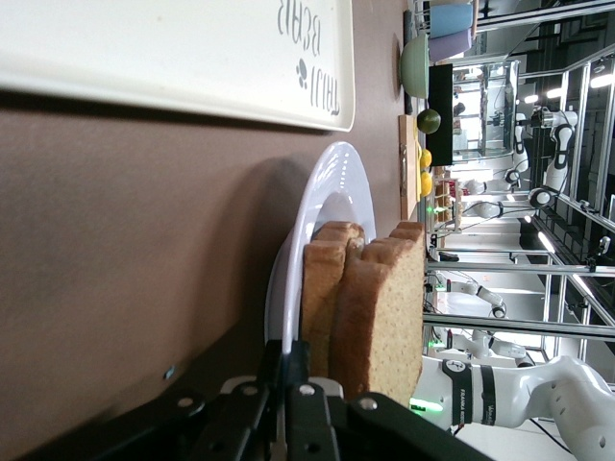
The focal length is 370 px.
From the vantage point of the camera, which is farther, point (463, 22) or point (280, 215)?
point (463, 22)

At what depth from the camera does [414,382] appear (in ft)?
0.811

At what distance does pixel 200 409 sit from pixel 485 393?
2.397 ft

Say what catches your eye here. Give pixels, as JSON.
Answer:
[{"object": "plate", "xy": [332, 191]}]

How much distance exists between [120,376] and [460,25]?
3.805 feet

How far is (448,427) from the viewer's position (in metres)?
0.712

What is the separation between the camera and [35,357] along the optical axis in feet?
0.293

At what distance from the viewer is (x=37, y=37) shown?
3.45 inches

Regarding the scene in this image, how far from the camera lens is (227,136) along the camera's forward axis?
0.553 feet

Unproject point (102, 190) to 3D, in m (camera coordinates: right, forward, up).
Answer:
(-0.060, 0.107, 0.013)

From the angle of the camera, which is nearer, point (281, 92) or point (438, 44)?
point (281, 92)

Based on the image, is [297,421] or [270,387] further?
[270,387]

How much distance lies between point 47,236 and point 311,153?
0.205 meters

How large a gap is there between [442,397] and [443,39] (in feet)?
3.001

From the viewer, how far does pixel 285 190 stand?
0.754 feet

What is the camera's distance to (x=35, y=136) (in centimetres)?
8.9

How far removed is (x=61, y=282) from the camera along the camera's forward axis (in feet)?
0.313

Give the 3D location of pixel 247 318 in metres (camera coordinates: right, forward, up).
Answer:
(-0.031, 0.186, -0.042)
